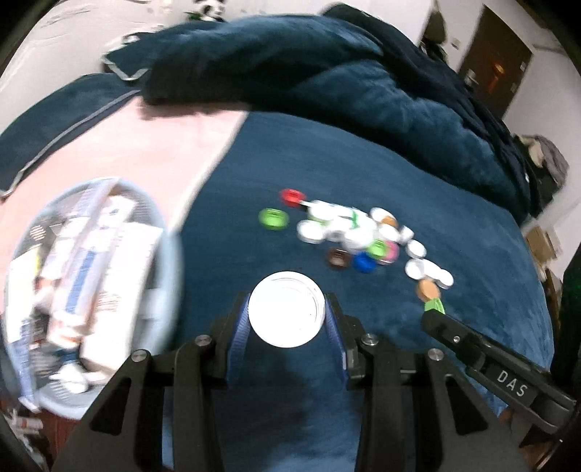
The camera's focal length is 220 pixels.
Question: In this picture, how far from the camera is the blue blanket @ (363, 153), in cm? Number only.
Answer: 48.6

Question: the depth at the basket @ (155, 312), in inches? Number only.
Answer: 5.3

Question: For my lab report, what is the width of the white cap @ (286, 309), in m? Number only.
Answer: 0.037

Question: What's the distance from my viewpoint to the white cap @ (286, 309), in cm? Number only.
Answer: 10.3

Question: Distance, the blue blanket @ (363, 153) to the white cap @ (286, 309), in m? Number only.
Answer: 0.487

